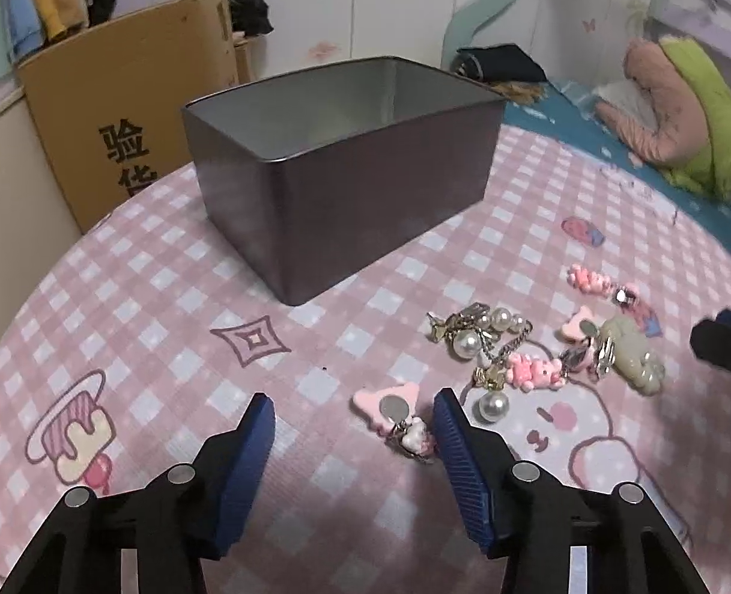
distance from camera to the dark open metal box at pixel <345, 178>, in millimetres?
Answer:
It's roughly 128 mm from the lens.
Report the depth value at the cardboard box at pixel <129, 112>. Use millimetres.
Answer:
Roughly 580 mm from the viewpoint.
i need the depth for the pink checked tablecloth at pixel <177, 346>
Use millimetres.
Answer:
That's 140 mm.
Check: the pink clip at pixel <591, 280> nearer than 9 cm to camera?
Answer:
no
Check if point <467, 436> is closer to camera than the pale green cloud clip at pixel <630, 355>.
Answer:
yes
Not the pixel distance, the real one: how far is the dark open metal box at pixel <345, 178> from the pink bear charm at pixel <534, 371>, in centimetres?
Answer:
Close to 10.3 cm.
